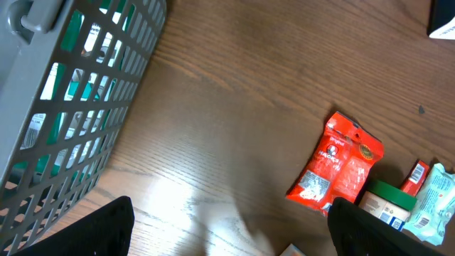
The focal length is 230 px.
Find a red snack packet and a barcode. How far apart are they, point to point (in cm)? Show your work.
Red snack packet: pixel (350, 150), depth ≈ 37.3 cm
Barcode: pixel (416, 176), depth ≈ 40.7 cm
Difference across the image ≈ 14.6 cm
Depth difference = 40.7 - 37.3 = 3.4 cm
Straight-line distance = sqrt(difference across the image^2 + depth difference^2) = sqrt(14.6^2 + 3.4^2) = 15.0 cm
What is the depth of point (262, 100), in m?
0.394
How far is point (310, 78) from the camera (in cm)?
39.5
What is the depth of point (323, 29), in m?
0.390
